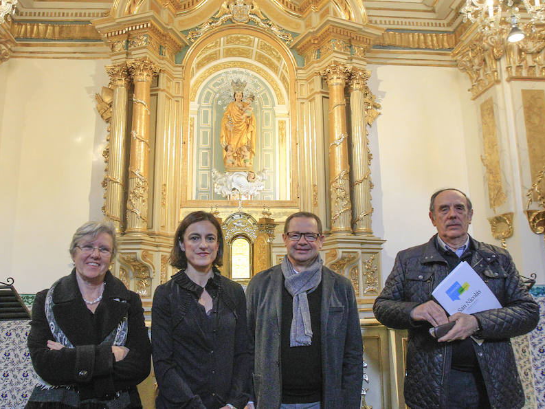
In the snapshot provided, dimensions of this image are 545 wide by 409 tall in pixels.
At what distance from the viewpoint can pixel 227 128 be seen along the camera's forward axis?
6.17 meters

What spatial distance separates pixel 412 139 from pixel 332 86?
1274 mm

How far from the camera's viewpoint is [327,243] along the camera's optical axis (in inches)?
202

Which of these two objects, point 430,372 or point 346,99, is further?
point 346,99

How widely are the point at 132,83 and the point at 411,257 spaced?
4.19m

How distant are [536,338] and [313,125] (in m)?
3.27

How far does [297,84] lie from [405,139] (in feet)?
5.02

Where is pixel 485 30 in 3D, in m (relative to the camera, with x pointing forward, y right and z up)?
(4.78, 2.22, 1.81)

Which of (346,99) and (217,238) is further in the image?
(346,99)

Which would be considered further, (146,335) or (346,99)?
(346,99)

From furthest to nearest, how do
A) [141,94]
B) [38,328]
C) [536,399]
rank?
[141,94] → [536,399] → [38,328]

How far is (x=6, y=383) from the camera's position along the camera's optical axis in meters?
4.40

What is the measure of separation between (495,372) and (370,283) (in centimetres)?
318

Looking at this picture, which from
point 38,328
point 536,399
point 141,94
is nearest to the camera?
point 38,328

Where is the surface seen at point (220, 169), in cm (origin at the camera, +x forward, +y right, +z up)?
(616, -70, 48)

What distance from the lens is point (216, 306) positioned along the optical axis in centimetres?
198

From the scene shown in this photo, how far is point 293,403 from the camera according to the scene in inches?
78.8

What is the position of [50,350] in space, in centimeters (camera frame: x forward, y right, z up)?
(179, -88, -58)

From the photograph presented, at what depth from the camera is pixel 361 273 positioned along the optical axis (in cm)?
506

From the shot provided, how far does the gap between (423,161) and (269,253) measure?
230cm

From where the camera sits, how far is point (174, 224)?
5.29 metres

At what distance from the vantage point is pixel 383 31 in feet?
18.5

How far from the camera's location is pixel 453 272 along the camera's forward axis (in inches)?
78.9
